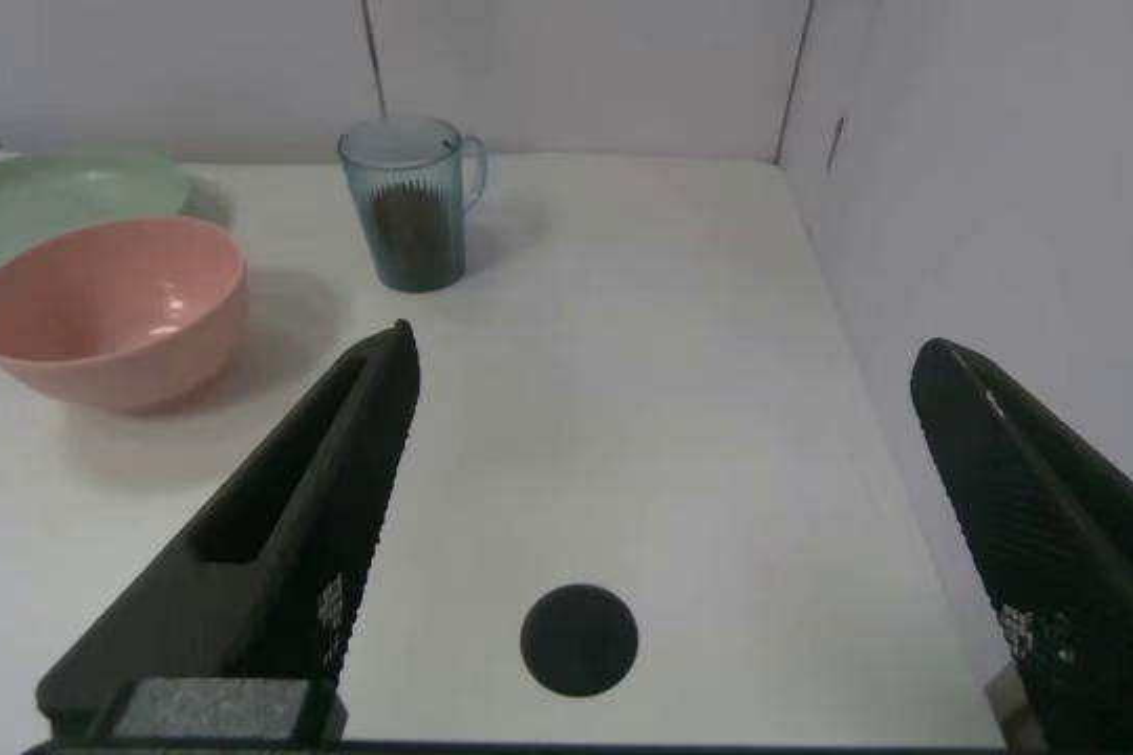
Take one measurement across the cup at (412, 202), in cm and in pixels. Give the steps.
Actual span ≈ 13.3 cm
Opposite edges: (412, 116), (412, 290)
Span in pixels = 290 - 116 = 174 px
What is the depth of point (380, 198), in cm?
47.1
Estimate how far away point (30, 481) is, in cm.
38.9
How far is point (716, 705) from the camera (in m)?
0.326
